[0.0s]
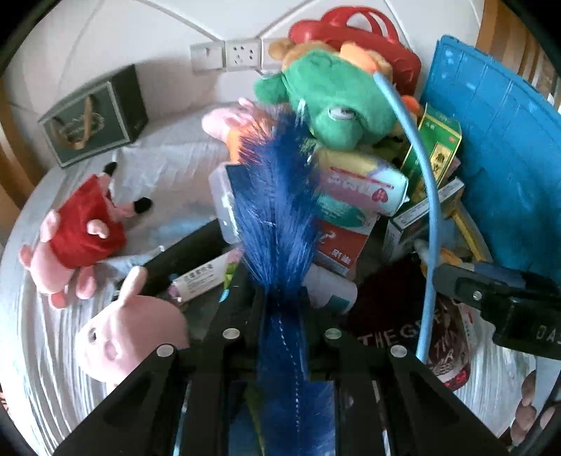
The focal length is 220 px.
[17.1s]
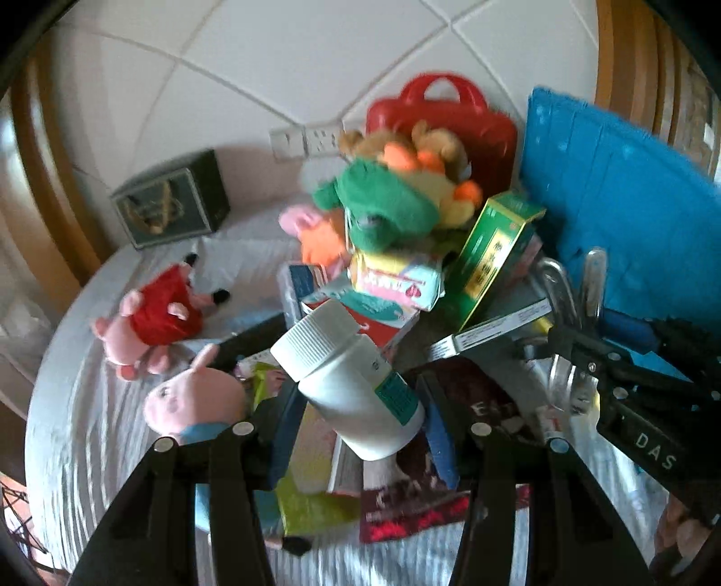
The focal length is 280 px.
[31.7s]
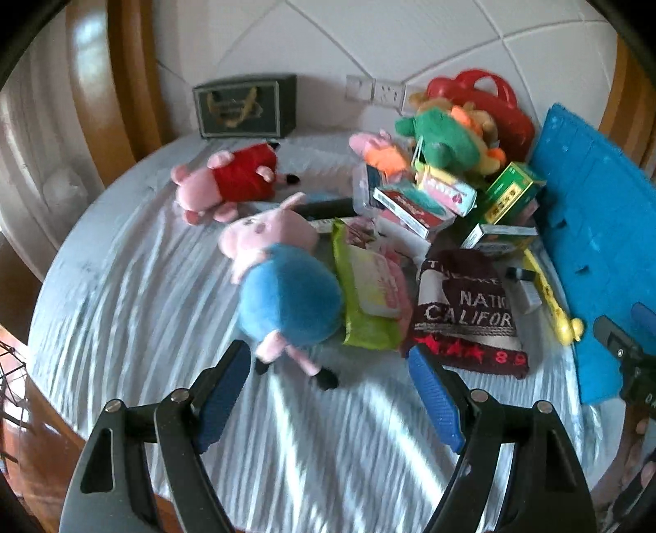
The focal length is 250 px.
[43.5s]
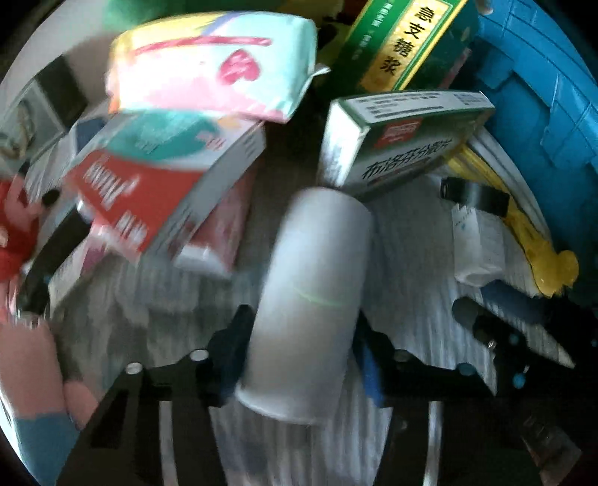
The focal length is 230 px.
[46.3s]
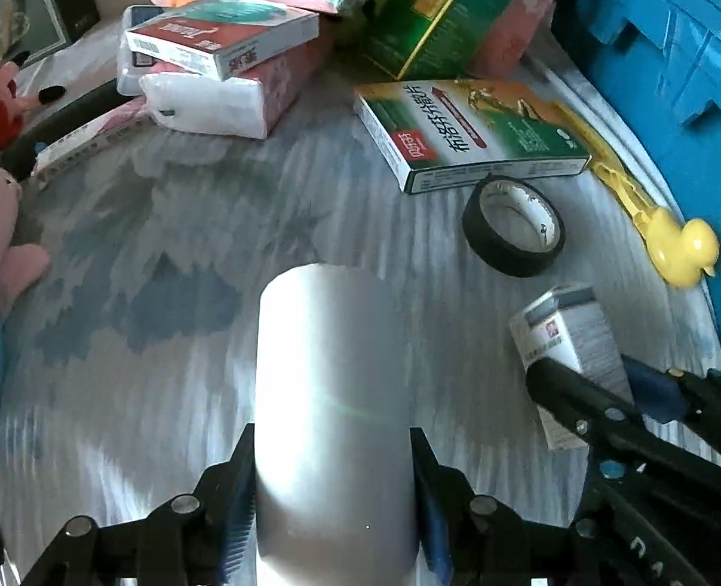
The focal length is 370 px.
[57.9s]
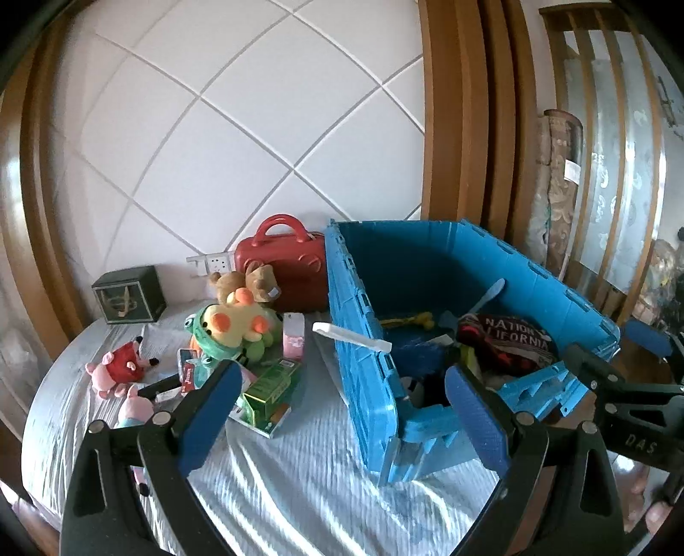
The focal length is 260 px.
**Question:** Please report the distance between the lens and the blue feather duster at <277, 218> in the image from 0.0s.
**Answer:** 0.12 m.

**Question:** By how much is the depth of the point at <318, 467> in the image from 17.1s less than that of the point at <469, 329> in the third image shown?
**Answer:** 0.04 m.

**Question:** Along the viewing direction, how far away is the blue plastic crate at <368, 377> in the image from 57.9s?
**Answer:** 0.25 m.

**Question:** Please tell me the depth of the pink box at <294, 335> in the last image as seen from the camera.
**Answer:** 0.56 m.

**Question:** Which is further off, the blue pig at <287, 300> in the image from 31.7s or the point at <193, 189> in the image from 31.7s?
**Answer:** The point at <193, 189> in the image from 31.7s.

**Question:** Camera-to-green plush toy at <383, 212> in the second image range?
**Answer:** 0.25 m.

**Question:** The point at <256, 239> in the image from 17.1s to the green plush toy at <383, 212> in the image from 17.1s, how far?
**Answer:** 0.35 m.

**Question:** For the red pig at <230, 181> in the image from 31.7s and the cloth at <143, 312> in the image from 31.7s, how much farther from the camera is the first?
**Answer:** 0.09 m.

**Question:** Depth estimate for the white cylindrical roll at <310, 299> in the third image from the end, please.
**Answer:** 0.08 m.

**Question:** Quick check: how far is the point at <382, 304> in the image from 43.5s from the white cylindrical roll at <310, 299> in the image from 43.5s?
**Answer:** 0.07 m.

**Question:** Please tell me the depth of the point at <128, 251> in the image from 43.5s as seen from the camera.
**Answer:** 0.06 m.

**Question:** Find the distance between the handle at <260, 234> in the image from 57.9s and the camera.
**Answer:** 0.72 m.

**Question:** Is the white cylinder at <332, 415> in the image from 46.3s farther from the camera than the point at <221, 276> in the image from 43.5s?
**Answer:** Nope.

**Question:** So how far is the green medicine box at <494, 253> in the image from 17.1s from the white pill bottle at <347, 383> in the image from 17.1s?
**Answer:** 0.24 m.

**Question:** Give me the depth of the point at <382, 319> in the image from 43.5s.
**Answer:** 0.12 m.

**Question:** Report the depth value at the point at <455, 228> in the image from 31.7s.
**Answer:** 0.40 m.

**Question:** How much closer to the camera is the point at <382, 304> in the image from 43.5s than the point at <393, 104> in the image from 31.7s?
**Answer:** 0.46 m.

